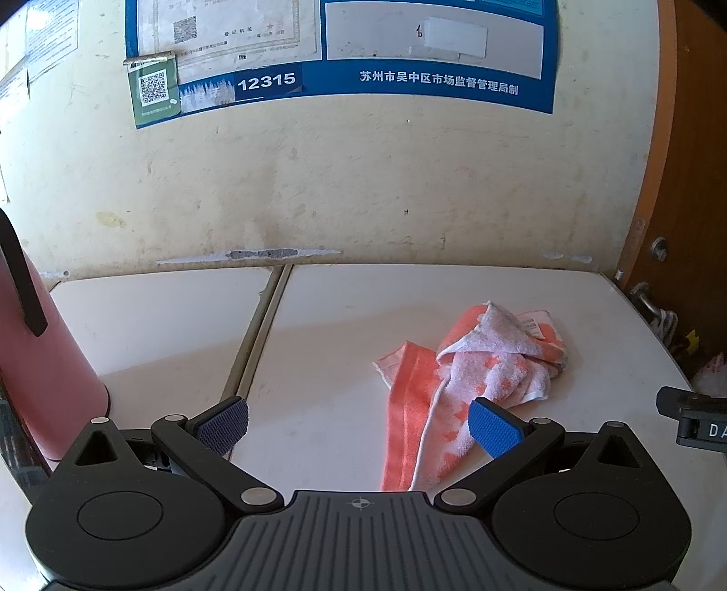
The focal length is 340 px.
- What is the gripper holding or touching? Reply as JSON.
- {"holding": null, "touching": null}
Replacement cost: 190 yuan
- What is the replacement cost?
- The replacement cost is 190 yuan.
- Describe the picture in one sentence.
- A black two-fingered gripper is over a white tabletop with a crumpled coral and white cloth on it, a pink container to the left, and a blue-framed notice on the stained wall behind.
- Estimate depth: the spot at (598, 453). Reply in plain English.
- 65 millimeters from the camera.
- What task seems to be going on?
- Picking up or folding a cloth
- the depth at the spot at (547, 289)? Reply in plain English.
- The depth is 493 millimeters.
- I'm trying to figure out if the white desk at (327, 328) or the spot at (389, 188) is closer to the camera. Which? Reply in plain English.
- The white desk at (327, 328), I think.
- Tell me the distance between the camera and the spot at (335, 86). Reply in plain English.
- It's roughly 417 millimeters from the lens.
